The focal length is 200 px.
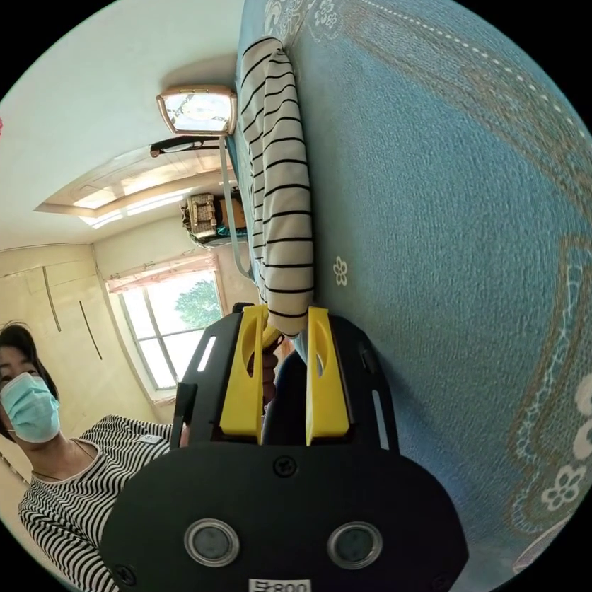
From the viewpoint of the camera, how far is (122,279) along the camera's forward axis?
2659 millimetres

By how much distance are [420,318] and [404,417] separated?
2.08 inches

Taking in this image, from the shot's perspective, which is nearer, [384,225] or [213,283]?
[384,225]

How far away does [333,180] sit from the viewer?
121 millimetres

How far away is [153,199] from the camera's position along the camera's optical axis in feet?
5.75

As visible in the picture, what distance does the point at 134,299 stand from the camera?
2.98 m

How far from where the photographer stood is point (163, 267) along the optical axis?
2.84m

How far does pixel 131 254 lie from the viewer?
2.63 metres

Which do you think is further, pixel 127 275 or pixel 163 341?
pixel 163 341

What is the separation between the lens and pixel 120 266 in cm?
261.5

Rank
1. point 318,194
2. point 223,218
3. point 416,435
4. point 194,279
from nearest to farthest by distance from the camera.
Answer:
point 416,435
point 318,194
point 223,218
point 194,279

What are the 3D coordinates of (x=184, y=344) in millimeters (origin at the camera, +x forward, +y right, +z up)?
(3572, -2278, -950)

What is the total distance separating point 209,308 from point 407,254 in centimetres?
376.8

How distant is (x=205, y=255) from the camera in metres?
3.00

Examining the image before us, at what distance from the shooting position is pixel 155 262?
2.80 metres

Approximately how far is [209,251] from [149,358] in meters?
2.68

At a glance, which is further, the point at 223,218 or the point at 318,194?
the point at 223,218

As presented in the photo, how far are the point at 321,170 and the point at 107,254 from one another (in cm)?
411.6

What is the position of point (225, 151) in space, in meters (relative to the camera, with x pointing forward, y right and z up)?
(0.950, -0.389, 0.857)

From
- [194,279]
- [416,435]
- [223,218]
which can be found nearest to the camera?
[416,435]

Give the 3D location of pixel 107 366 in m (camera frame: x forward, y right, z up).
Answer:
(2.289, -3.244, -1.130)

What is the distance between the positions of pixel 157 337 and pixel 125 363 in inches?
34.20

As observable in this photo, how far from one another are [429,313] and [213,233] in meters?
2.70
